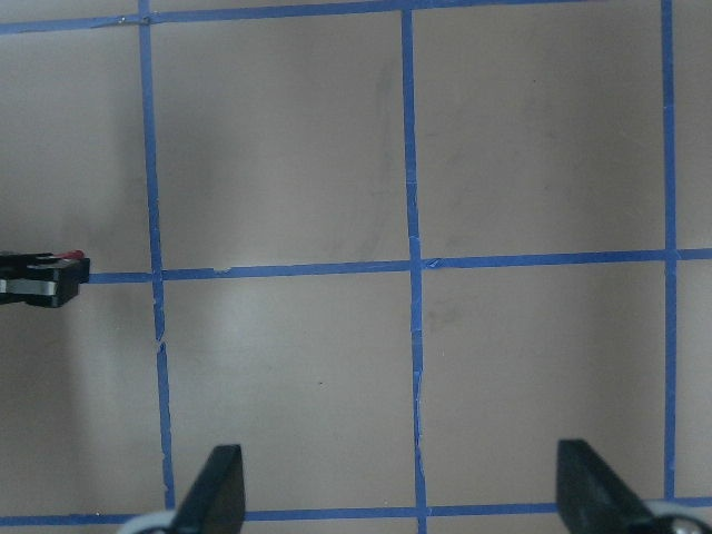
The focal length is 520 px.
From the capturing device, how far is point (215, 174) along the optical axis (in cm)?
48.1

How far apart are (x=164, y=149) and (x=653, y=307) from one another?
479 mm

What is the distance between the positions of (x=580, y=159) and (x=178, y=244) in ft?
1.248

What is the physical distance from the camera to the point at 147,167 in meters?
0.481

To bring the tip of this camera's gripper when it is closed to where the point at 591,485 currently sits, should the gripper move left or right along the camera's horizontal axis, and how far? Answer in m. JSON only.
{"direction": "right", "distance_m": 0.044}

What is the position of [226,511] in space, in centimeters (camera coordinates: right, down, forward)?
(-3.2, 6.0, 12.8)

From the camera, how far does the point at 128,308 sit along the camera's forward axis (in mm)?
489

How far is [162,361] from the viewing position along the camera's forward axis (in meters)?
0.491

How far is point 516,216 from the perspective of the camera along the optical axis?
1.570 feet

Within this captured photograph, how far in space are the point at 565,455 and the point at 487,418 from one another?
36.8 cm

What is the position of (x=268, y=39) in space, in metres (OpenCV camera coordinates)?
(-0.081, -0.210, 0.473)

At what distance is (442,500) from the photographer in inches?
19.47

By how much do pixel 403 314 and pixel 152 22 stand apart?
35.5 centimetres

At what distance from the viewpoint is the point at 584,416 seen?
488 millimetres

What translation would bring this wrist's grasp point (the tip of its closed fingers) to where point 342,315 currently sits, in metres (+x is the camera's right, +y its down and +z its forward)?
(-0.027, -0.014, 0.326)

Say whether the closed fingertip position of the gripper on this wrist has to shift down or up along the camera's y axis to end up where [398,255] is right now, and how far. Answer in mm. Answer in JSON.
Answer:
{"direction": "up", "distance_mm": 70}

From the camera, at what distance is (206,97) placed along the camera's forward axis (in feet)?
1.564

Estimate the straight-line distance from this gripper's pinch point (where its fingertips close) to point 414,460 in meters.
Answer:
0.357

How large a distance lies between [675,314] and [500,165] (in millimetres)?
216

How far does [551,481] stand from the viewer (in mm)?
491

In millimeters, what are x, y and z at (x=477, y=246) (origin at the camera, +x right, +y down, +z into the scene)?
(112, -21, 481)

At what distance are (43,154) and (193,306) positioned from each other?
19.9 cm
